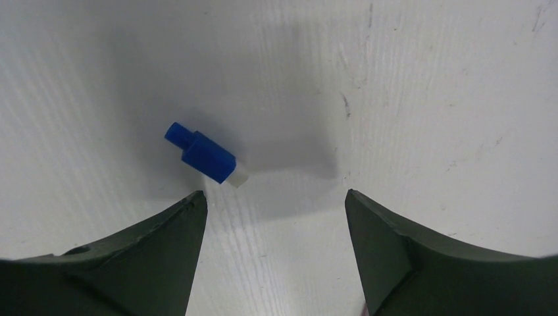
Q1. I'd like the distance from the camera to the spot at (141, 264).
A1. 0.077m

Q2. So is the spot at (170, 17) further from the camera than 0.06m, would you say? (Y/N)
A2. Y

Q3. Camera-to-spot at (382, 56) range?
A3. 0.136m

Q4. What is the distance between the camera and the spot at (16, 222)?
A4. 0.143m

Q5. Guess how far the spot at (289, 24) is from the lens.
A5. 0.121m

